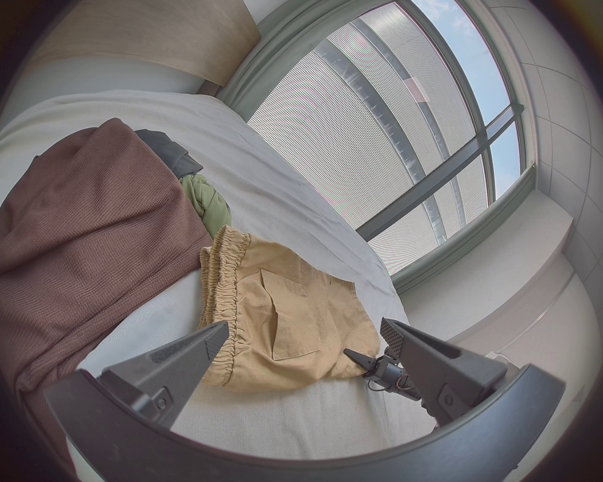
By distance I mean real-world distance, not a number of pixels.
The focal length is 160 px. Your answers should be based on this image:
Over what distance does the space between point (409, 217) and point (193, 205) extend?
1.639 meters

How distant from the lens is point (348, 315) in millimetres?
410

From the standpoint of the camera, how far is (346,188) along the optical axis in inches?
50.56

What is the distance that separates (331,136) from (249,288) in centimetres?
120.0

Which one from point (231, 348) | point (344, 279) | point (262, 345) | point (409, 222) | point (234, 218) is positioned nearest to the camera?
point (231, 348)

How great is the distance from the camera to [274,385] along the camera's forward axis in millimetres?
147

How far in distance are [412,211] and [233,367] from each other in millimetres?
1655

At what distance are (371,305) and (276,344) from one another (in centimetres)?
55.3

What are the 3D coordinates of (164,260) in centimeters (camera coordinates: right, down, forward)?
(-13.9, 1.9, 13.5)

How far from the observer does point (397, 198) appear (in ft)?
4.435

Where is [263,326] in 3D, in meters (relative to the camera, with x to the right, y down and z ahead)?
(-0.044, 0.098, 0.173)

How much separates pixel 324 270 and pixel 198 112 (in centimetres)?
72.1

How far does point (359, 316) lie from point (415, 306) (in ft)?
5.941

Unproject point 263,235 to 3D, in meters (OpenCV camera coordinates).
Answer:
(-0.083, -0.013, 0.351)

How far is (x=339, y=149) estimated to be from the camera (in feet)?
3.573

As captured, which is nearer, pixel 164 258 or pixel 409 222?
pixel 164 258

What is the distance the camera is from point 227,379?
113 millimetres

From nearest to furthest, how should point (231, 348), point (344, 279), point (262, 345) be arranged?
point (231, 348)
point (262, 345)
point (344, 279)

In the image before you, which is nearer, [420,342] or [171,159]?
[420,342]

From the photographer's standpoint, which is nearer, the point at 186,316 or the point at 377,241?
the point at 186,316

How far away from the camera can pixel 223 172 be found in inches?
14.21

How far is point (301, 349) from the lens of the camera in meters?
0.196

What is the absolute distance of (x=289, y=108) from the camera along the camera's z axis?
899mm
